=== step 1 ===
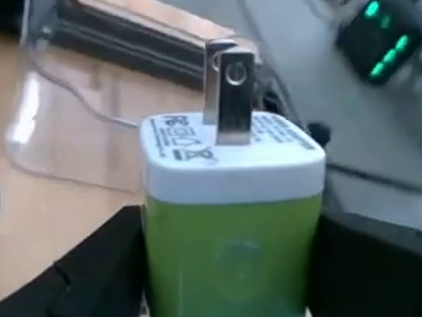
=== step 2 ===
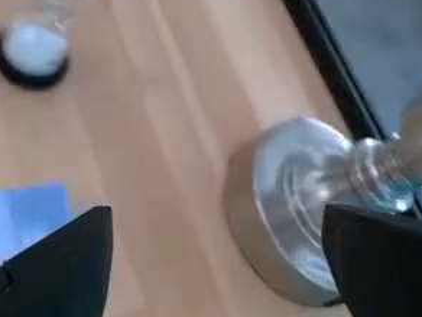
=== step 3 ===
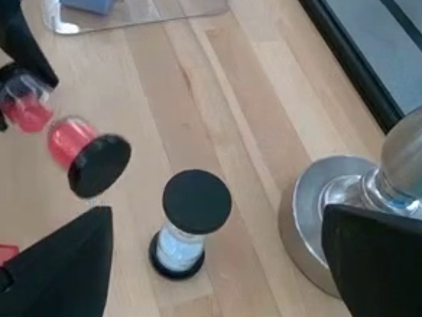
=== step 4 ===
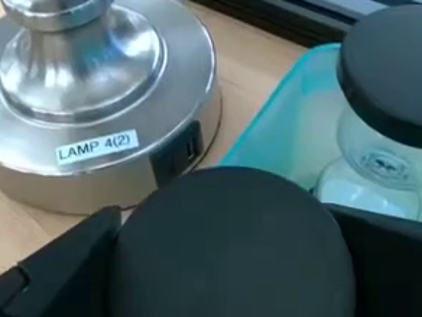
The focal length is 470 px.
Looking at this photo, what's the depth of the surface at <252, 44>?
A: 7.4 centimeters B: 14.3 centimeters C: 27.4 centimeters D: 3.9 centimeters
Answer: C: 27.4 centimeters
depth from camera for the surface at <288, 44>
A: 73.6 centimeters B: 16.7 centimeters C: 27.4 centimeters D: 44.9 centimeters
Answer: C: 27.4 centimeters
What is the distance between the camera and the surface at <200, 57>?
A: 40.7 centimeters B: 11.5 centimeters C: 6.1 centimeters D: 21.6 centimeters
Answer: D: 21.6 centimeters
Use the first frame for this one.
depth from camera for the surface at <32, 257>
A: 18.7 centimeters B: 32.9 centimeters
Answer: B: 32.9 centimeters
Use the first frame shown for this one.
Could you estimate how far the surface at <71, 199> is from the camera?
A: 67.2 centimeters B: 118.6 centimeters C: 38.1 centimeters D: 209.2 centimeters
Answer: C: 38.1 centimeters
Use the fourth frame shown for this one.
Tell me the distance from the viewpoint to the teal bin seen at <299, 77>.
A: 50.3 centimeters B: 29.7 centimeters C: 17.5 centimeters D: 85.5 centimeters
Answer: C: 17.5 centimeters
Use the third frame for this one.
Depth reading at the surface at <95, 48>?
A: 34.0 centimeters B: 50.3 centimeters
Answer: B: 50.3 centimeters
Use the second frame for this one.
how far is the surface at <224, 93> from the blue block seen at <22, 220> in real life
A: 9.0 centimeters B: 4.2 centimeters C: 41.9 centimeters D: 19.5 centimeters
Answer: D: 19.5 centimeters
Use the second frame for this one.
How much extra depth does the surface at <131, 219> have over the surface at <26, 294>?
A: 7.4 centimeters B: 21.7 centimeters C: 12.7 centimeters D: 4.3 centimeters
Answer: B: 21.7 centimeters
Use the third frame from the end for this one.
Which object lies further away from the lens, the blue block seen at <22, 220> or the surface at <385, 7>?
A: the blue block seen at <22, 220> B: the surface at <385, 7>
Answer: B: the surface at <385, 7>
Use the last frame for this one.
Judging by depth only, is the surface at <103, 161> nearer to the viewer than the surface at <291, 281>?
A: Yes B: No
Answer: B: No
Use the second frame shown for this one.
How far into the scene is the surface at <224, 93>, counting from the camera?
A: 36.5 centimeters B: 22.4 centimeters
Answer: A: 36.5 centimeters
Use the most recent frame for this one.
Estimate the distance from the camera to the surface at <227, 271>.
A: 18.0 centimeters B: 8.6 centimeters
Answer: B: 8.6 centimeters
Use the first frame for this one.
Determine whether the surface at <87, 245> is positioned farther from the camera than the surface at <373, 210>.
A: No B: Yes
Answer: A: No
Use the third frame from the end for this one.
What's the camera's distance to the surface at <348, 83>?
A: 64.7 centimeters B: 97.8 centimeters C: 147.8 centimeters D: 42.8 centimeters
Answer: D: 42.8 centimeters
